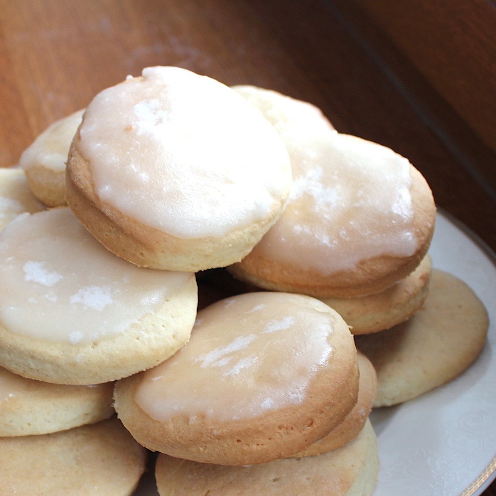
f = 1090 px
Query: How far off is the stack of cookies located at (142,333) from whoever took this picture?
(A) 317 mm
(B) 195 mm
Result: A
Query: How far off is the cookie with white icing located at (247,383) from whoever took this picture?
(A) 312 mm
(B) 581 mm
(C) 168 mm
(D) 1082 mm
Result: A
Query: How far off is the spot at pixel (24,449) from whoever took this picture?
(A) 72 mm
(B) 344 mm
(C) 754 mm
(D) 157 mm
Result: B
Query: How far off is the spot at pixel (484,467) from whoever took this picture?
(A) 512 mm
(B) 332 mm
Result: B
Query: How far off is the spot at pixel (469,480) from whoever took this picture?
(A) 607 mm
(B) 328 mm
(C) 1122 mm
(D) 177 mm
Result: B
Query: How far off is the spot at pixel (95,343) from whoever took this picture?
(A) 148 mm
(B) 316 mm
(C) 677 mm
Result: B
